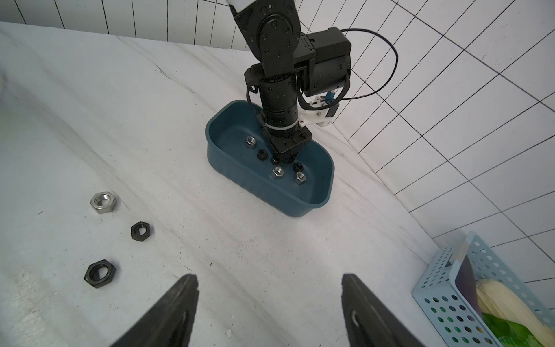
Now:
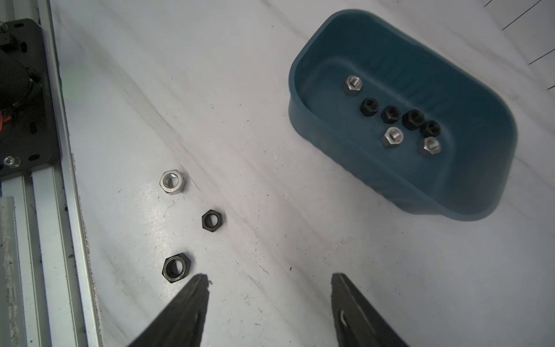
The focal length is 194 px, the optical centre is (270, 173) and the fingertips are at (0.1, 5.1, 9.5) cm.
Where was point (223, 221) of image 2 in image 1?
[150, 232]
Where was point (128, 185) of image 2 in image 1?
[52, 207]
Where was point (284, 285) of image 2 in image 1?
[205, 278]
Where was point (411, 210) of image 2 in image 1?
[294, 215]
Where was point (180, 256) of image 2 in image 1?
[106, 261]
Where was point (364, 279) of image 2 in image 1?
[268, 265]
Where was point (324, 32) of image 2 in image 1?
[228, 109]
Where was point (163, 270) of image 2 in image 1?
[86, 276]
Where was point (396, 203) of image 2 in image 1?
[284, 212]
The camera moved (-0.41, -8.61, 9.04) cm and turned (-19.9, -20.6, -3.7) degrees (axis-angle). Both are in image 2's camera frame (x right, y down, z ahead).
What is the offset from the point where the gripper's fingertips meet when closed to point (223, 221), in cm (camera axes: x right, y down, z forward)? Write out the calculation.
In image 1: (150, 232)
Lens distortion: small
With the camera's turn undone = (150, 232) rotated by (19.9, 20.6, 3.7) degrees = (234, 155)
Parallax in y = 155 − 221 = -66 px
Pixels from centre = 155 − 173 = -18 px
Depth = (focal length × move down − pixels from centre × move ahead) / parallax = (194 × (-8.61) − (-18) × 9.04) / (-66) = (-1670.34 − (-162.72)) / (-66) = -1507.62 / (-66) = 22.8 cm
Right of the camera ≈ -5.5 cm
Down from the camera ≈ 5.2 cm
From the fingertips = (right, down, depth) − fingertips = (-5.5, 5.2, 22.8) − (0.1, 5.1, 9.5) = (-5.6, 0.1, 13.3) cm
Is that point where the fingertips would close? no
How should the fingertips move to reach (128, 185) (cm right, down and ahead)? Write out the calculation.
In image 1: (52, 207)
Lens distortion: small
With the camera's turn undone = (52, 207) rotated by (19.9, 20.6, 3.7) degrees = (167, 129)
Parallax in y = 129 − 185 = -56 px
Pixels from centre = 129 − 173 = -44 px
Depth = (focal length × move down − pixels from centre × move ahead) / parallax = (194 × (-8.61) − (-44) × 9.04) / (-56) = (-1670.34 − (-397.76)) / (-56) = -1272.58 / (-56) = 22.7 cm
Right of the camera ≈ -16.5 cm
Down from the camera ≈ 1.3 cm
From the fingertips = (right, down, depth) − fingertips = (-16.5, 1.3, 22.7) − (0.1, 5.1, 9.5) = (-16.6, -3.8, 13.2) cm
Is that point where the fingertips would close? no
